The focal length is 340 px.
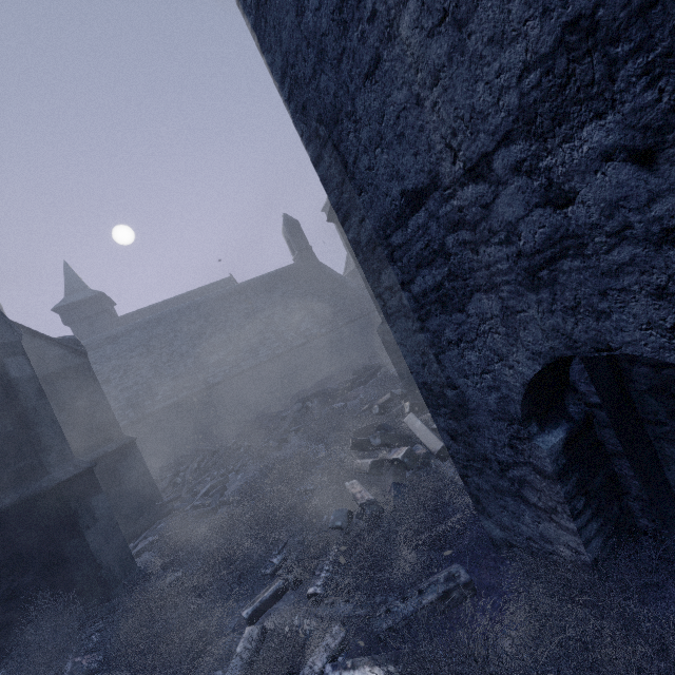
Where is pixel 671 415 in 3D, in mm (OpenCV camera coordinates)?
(2156, 501, 2180)

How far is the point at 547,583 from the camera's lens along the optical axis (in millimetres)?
2432

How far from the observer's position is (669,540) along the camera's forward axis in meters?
2.34

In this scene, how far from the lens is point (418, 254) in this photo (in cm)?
248

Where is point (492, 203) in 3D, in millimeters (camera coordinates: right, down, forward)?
(828, -720, 1808)

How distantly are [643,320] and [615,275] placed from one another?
22 centimetres

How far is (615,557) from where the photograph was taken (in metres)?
2.36

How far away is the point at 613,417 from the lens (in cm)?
233

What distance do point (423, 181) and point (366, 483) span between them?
453 centimetres

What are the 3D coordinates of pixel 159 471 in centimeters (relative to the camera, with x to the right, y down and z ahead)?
(-775, 586, 1472)

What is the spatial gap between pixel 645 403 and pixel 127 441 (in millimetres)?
9959

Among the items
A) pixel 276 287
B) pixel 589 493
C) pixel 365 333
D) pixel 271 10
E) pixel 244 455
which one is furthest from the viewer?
pixel 276 287

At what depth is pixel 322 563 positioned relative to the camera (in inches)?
144

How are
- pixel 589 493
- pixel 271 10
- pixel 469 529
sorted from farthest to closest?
pixel 469 529 > pixel 271 10 > pixel 589 493

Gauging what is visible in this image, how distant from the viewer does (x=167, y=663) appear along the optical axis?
3.23 metres

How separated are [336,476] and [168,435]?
1466cm

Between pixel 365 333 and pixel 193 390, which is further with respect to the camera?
pixel 365 333

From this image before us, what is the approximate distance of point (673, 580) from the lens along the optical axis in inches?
84.9

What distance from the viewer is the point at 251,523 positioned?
5703 millimetres

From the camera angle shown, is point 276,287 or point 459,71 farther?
point 276,287

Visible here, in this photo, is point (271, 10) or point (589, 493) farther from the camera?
point (271, 10)

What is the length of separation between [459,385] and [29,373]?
6.68 m

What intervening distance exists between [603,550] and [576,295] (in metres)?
1.93
